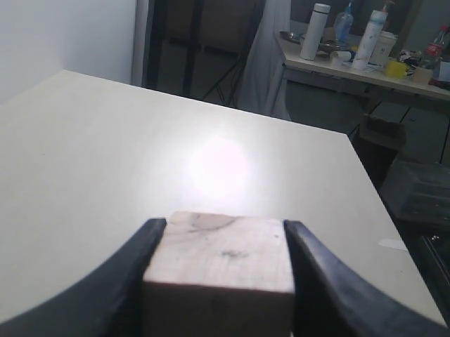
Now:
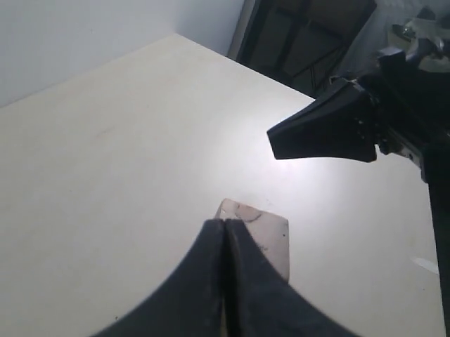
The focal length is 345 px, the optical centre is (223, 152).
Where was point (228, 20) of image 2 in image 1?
[123, 51]
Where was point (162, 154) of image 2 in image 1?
[78, 205]
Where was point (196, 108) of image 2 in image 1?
[109, 143]
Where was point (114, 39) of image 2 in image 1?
out of view
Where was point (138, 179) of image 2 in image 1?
[52, 245]
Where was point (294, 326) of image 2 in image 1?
on the gripper
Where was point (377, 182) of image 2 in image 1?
[318, 175]
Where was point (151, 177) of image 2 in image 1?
[69, 238]
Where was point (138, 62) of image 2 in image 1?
[24, 107]
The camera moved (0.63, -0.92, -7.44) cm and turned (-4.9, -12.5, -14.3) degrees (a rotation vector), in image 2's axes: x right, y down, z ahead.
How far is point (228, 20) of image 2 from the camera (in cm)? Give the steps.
Match in image 1: (123, 51)
Lens distortion: small
With the camera's turn undone = (123, 51) rotated by (4.9, 12.5, 14.3) degrees = (230, 9)
Shift in y = 9 − 20 = -11 px
Pixels from centre = 9 − 152 = -143 px
Depth = (focal length × move down − pixels from centre × move ahead) / shift = (345 × (-0.92) − (-143) × (-7.44)) / (-11) = (-317.4 − 1063.92) / (-11) = -1381.32 / (-11) = 125.6 cm
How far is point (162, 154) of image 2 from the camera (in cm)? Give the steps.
Match in image 1: (78, 205)
Lens distortion: small
With the camera's turn undone = (78, 205) rotated by (4.9, 12.5, 14.3) degrees = (156, 147)
Shift in y = 147 − 154 = -7 px, too small to triangulate
Depth by eye ≈ 54.8 cm
